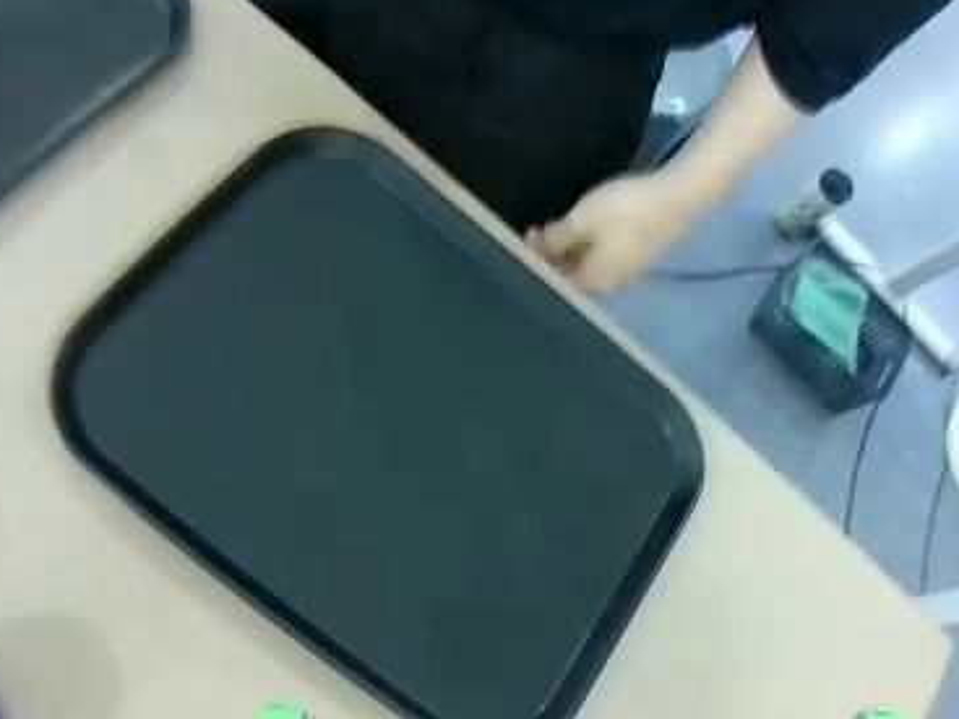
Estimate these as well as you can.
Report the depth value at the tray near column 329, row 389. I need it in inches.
The tray near column 329, row 389 lies at roughly 20.1 inches from the camera.
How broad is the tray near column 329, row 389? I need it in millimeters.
The width of the tray near column 329, row 389 is 347 millimeters.
